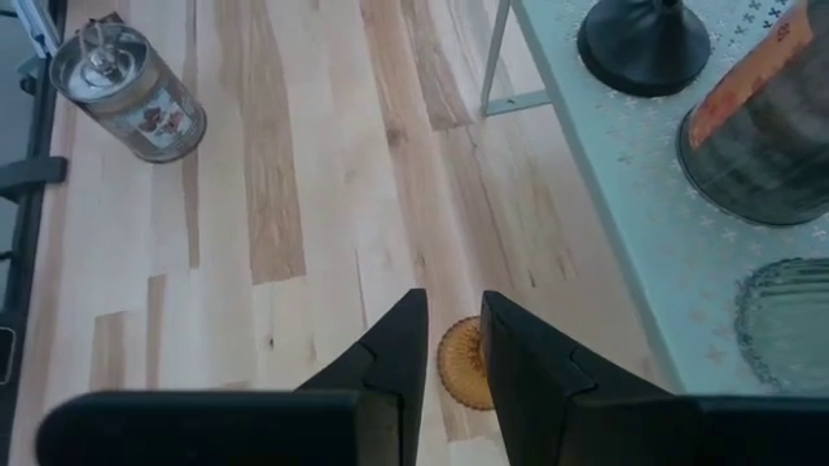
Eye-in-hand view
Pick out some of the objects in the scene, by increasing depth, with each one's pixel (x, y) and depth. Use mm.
dark metal canister: [757, 146]; 168 mm
light blue metal shelf: [684, 259]; 189 mm
black candle holder: [641, 48]; 213 mm
round brown cookie: [461, 369]; 316 mm
metal tin can: [110, 70]; 320 mm

